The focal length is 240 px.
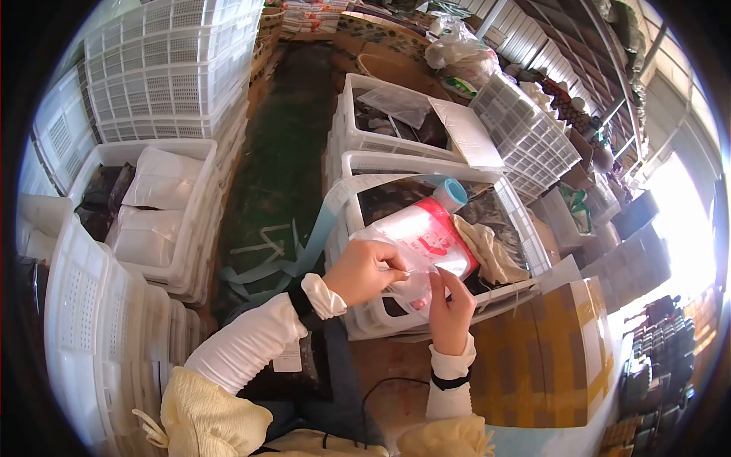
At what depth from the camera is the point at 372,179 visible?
19.39 inches

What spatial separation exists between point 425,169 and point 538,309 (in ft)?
1.559

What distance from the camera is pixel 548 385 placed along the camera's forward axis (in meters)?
0.321

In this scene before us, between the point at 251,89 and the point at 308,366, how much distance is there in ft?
3.937

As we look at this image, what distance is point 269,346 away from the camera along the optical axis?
0.736ft

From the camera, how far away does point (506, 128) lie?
83.3cm

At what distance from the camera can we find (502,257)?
53.4 cm

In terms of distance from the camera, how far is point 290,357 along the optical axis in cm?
33.9

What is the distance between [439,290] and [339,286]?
0.134 metres

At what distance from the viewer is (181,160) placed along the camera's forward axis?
1.523 feet

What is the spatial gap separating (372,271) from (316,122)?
149.9cm

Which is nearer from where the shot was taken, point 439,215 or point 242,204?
point 439,215

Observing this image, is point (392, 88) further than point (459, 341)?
Yes

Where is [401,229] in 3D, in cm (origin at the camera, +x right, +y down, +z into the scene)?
(5.1, -0.8, 42.8)

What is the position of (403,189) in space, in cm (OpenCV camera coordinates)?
(7.3, -10.8, 57.2)

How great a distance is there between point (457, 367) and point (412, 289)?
0.140 m

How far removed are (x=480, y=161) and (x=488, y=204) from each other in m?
0.163

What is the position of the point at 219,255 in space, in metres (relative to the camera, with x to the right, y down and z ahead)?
(-0.624, 0.091, 0.794)

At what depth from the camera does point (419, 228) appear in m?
0.457

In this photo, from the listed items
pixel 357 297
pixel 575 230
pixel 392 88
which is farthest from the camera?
pixel 575 230

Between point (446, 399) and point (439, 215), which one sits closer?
point (446, 399)

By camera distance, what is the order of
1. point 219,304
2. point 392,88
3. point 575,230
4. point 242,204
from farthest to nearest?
point 575,230, point 242,204, point 392,88, point 219,304

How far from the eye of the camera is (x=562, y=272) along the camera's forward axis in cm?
54.2
